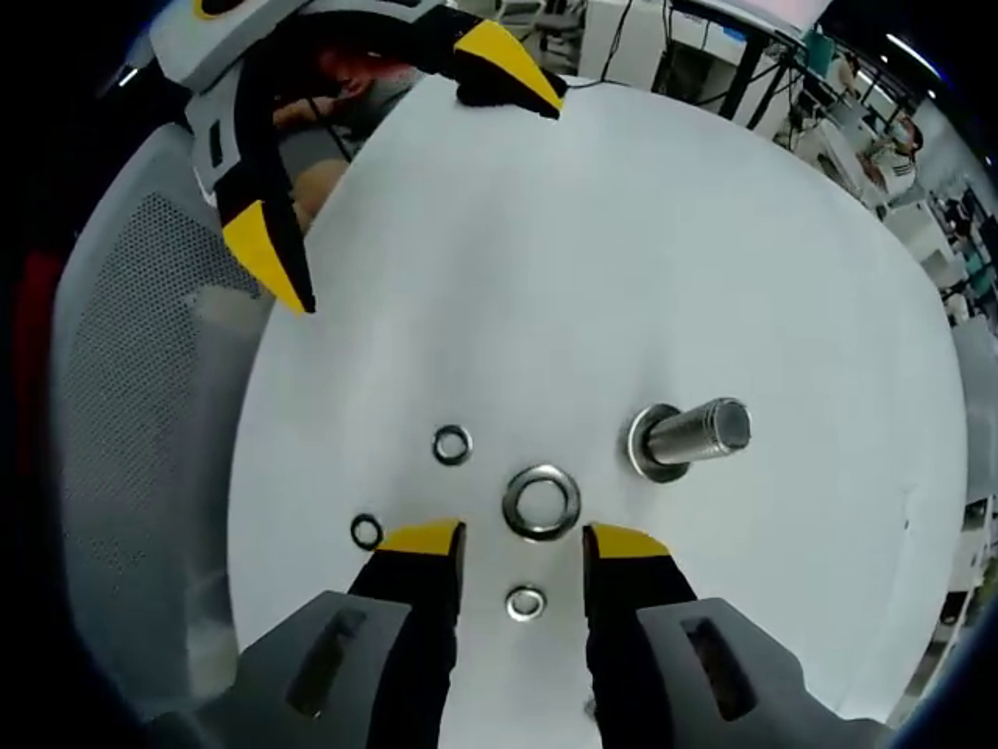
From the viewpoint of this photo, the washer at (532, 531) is 13.8 cm away.
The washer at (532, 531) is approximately 3.5 cm in width.
